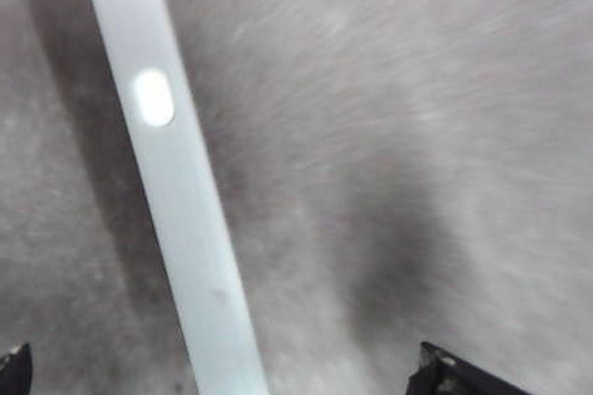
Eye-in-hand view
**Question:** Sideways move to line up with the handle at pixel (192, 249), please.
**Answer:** Close to 0.9 centimetres to the left.

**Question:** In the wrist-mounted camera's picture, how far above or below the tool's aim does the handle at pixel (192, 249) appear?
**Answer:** 1.5 centimetres up.

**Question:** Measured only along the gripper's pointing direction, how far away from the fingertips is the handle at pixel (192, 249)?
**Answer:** 3.5 centimetres forward.

